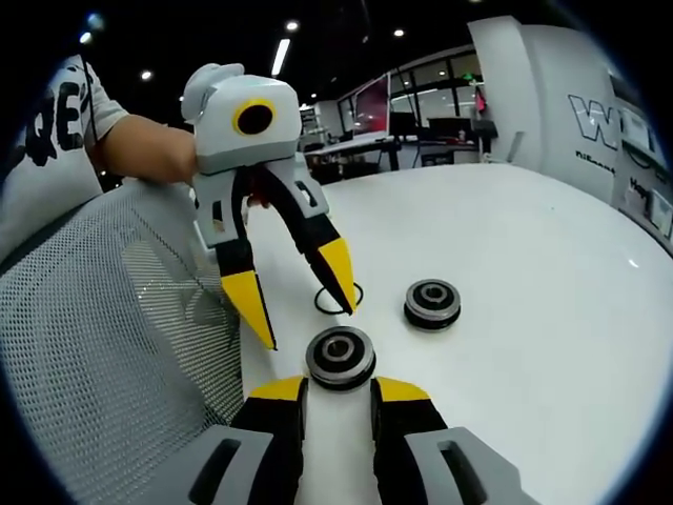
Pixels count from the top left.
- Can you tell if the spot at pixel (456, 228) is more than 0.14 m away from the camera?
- yes
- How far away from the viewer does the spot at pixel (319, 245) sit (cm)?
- 14.2 cm
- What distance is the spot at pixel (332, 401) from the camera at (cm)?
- 11.6 cm
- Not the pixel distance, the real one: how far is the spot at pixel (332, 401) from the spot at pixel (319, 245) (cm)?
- 9.8 cm
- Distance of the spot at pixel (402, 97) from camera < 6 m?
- yes
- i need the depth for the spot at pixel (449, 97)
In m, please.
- 2.384 m
